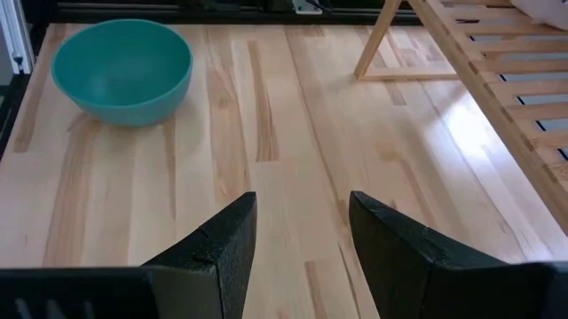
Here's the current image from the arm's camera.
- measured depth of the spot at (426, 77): 501 mm
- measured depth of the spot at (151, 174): 340 mm
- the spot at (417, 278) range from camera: 66 mm
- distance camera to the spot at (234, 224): 77 mm
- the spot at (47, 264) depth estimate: 275 mm
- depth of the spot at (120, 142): 356 mm
